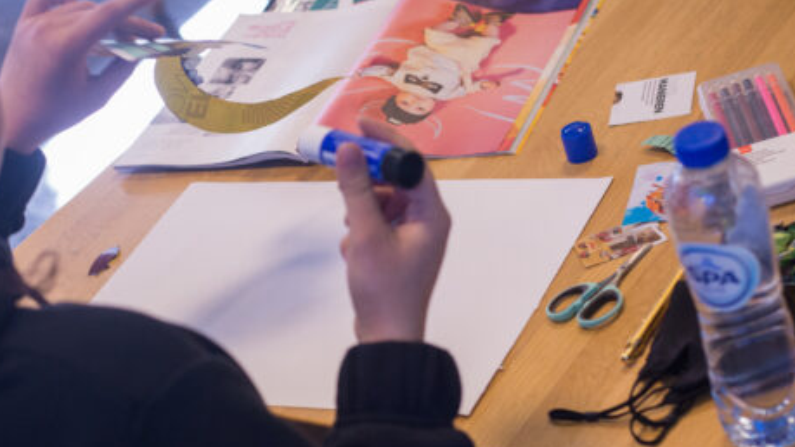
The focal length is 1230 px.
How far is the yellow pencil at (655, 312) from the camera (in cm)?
91.1
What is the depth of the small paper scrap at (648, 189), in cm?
104.6
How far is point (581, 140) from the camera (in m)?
1.108
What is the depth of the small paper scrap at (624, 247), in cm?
100.8
